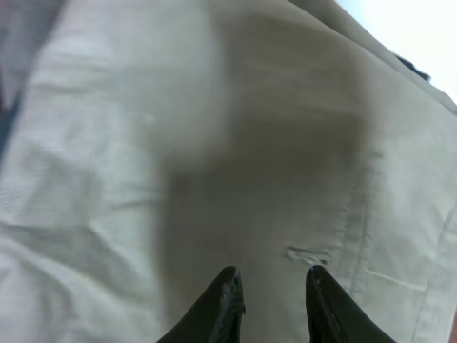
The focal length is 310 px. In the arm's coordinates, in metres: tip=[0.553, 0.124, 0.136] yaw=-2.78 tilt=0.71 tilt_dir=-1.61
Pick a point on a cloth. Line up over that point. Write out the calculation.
Cloth: at (232, 138)
Going straight down, the gripper lands at: (215, 254)
Gap right in the image ≈ 0.008 m
Gap up in the image ≈ 0.080 m
Image right, in the arm's axes = (cos(yaw), sin(yaw)) = (cos(-2.78), sin(-2.78)) = (-0.935, -0.354)
Image up, in the arm's axes = (-sin(yaw), cos(yaw)) = (0.354, -0.935)
Move = gap right × image right + gap up × image up = 0.008 × (-0.935, -0.354) + 0.080 × (0.354, -0.935) = (0.021, -0.078) m
Target = tip + move = (0.553, 0.124) + (0.021, -0.078) = (0.574, 0.046) m
Distance to move = √(0.021² + (-0.078)²) = 0.081 m
Lined up already (within 0.02 m)? 0.081 ≥ 0.02, so no
